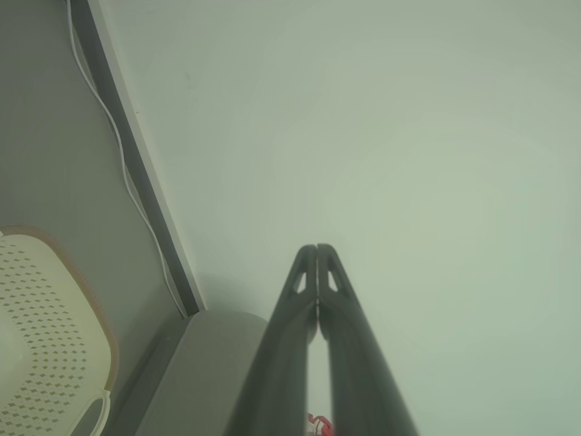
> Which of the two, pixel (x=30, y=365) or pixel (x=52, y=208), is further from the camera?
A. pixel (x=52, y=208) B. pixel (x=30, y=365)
A.
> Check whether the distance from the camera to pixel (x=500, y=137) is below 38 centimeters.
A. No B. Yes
A.
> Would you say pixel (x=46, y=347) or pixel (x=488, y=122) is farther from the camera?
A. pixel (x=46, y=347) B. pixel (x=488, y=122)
B.
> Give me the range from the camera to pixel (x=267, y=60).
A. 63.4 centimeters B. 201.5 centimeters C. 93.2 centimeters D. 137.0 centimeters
A.
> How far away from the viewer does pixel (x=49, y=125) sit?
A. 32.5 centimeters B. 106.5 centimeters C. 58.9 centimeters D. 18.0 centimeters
C.
